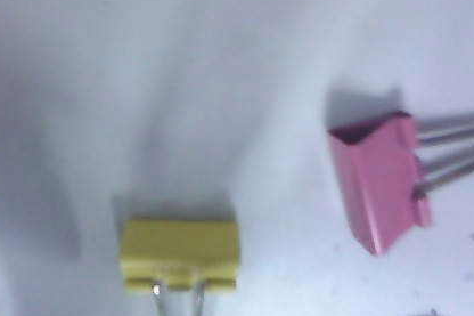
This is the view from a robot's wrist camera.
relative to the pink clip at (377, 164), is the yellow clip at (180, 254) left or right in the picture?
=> left
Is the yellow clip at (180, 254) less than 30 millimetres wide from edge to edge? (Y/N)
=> Y
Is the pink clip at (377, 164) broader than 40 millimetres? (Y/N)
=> N
